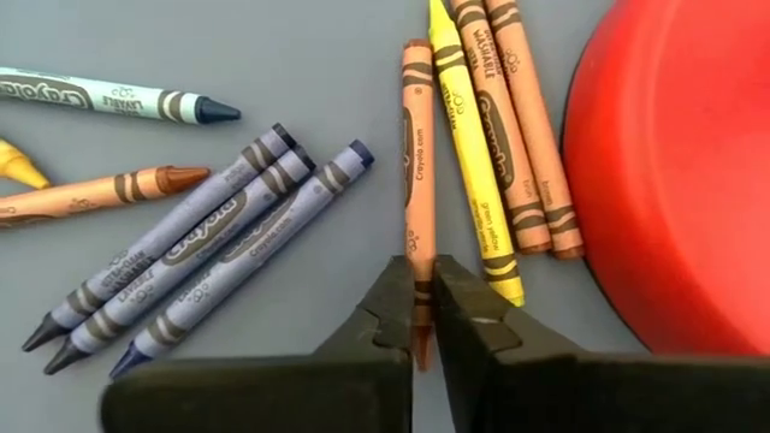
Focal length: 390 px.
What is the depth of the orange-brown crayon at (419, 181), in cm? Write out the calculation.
Physical size: about 9.2 cm
Endpoints: (417, 40), (422, 369)
Size in pixels = sqrt((422 - 417)^2 + (369 - 40)^2) = 329 px
Depth = focal length * physical size / size in pixels = 390 * 9.2 / 329 = 10.9 cm
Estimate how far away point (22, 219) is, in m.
0.107
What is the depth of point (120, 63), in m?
0.117
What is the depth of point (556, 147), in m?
0.108
